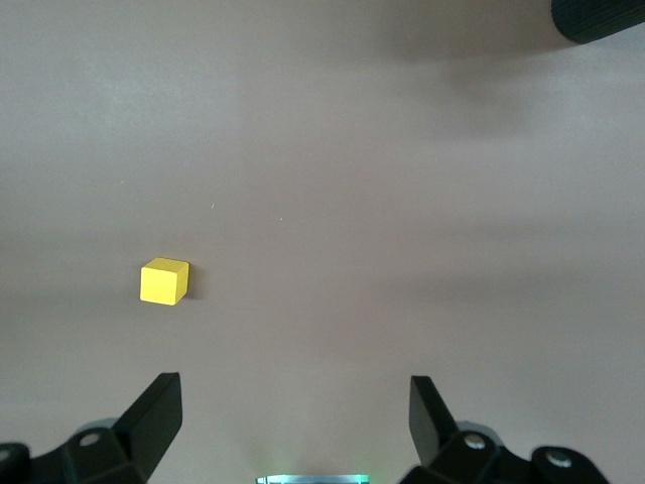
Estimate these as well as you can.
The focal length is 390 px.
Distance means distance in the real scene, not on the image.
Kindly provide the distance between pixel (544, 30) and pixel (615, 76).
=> 11.4 cm
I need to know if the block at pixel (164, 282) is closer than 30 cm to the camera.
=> No
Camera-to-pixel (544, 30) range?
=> 49.6 cm
